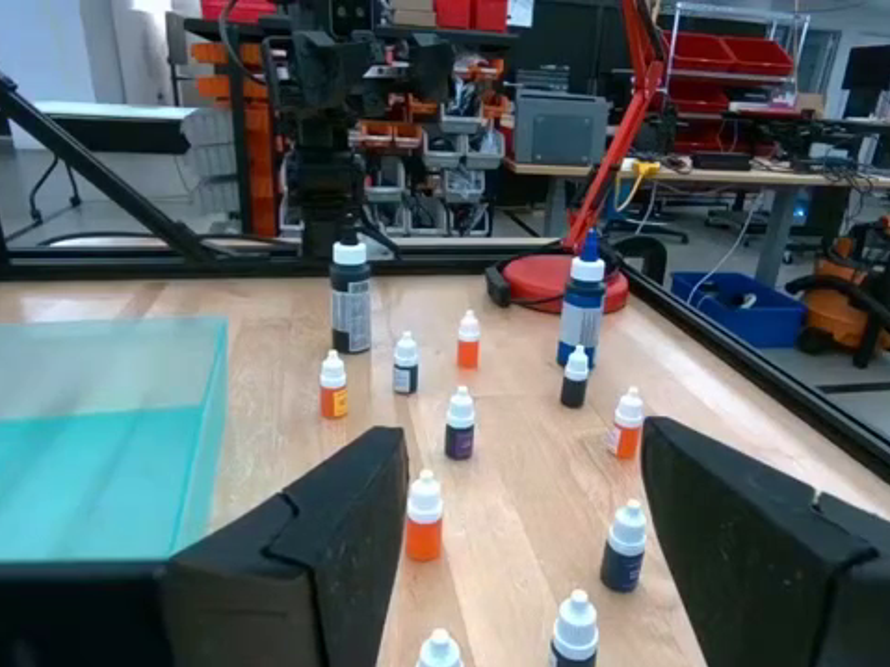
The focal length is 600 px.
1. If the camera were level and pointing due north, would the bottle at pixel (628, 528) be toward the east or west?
east
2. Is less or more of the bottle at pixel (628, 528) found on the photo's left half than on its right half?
less
